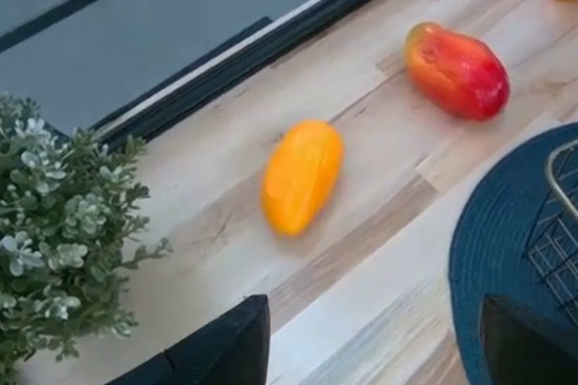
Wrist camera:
1. Moving a pointer rightward across the image, is the bushy potted plant reached after the orange pepper at pixel column 306, row 159?
no
2. If the bushy potted plant is struck on the side facing away from the orange pepper at pixel column 306, row 159, which way does it get knocked from the camera's view, right or left?
right
3. If a portrait-mode effect kept the foreground crisp and blurred the background, which of the orange pepper at pixel column 306, row 159 or the bushy potted plant would end up sharper?
the bushy potted plant
4. If you read the image row by row starting at the bottom edge, which of the bushy potted plant or the orange pepper at pixel column 306, row 159 comes up first?
the bushy potted plant
5. In a depth map where nearer surfaces are rendered brighter, which of the bushy potted plant or the orange pepper at pixel column 306, row 159 would appear darker?
the orange pepper
